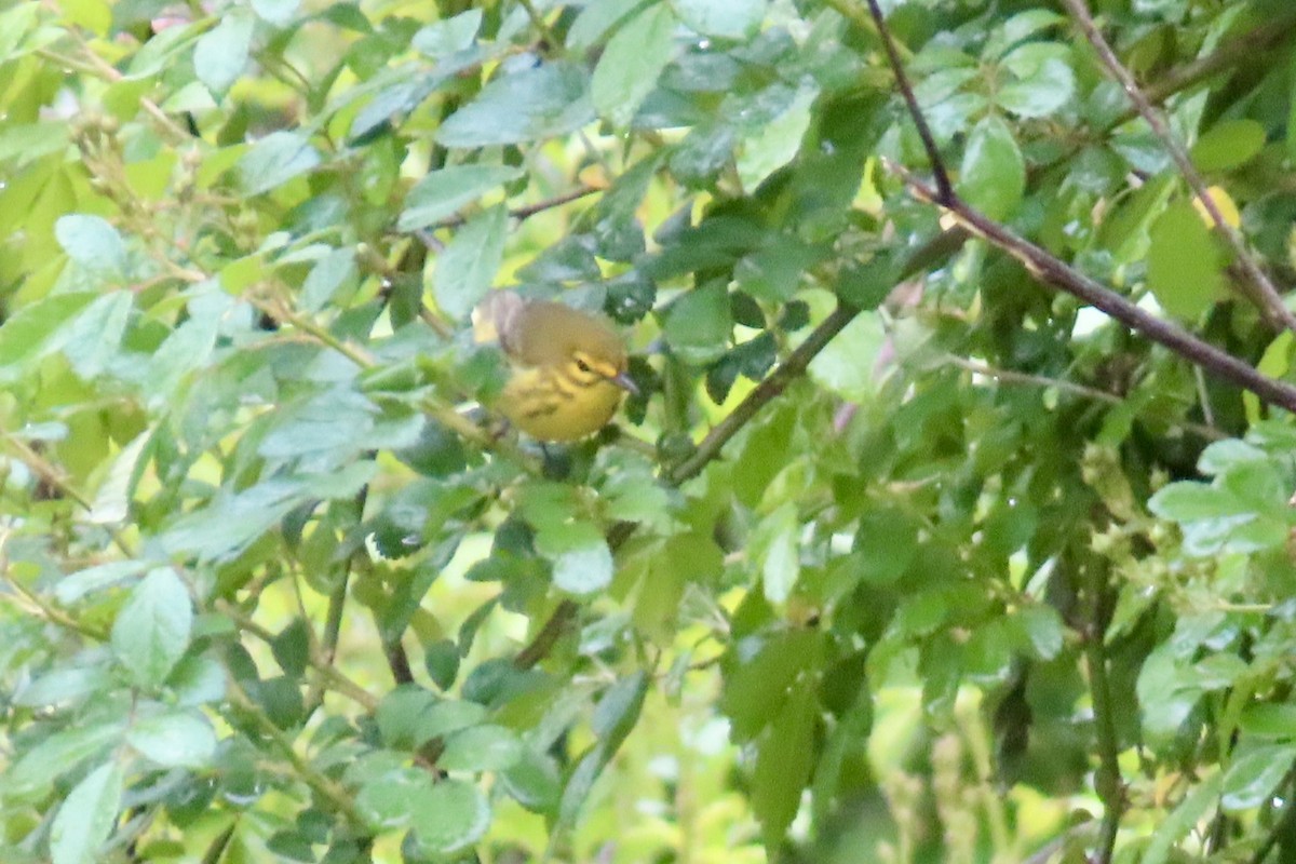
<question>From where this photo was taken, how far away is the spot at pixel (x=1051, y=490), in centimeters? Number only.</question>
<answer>94.9</answer>
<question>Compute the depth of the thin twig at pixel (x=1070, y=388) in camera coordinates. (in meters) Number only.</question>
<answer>0.872</answer>
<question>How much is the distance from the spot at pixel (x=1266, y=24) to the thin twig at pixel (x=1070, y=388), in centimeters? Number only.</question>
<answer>13.9</answer>
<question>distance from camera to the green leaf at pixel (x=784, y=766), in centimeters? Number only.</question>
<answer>94.2</answer>
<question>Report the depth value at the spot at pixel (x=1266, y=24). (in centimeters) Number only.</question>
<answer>83.4</answer>
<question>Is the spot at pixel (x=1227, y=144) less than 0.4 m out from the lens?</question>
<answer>No.</answer>
